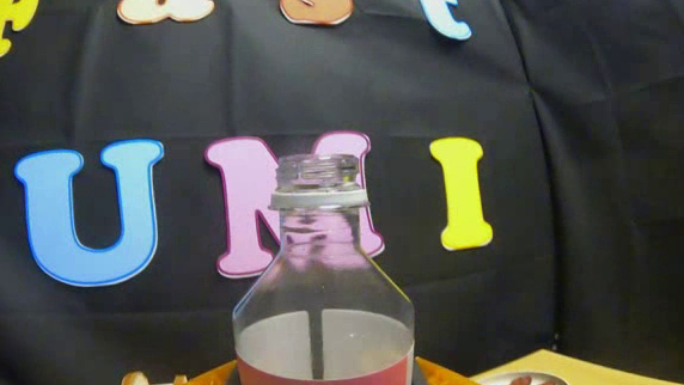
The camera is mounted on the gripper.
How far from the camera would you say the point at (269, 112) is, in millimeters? Around 778 millimeters.
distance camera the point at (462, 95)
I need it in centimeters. 99.5 centimeters.
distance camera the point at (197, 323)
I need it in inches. Depth: 24.9 inches.
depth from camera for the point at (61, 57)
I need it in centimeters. Somewhere near 63.2 centimeters.
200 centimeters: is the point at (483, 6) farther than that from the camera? No
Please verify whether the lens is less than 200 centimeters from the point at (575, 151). Yes
